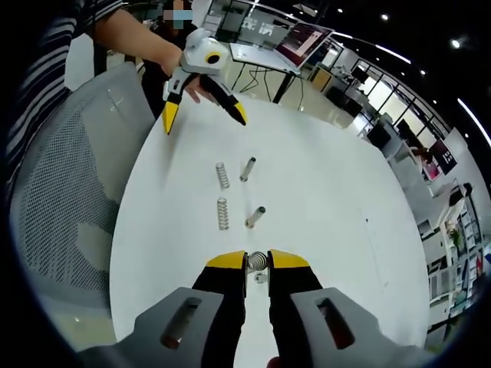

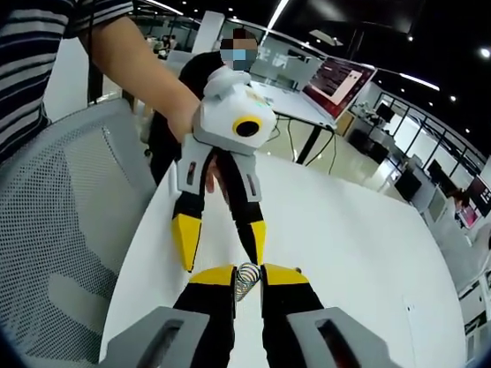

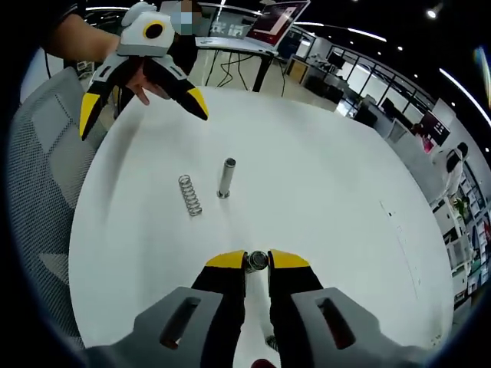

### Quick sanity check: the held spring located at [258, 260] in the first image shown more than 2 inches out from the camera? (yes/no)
yes

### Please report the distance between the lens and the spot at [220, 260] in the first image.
approximately 3.6 inches

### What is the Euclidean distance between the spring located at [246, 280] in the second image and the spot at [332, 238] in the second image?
approximately 12.5 inches

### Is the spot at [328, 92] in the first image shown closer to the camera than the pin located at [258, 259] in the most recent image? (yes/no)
no

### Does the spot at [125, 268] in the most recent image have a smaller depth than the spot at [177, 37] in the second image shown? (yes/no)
yes

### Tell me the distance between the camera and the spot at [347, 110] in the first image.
approximately 158.2 inches

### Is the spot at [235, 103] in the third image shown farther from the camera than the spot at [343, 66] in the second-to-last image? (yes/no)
no

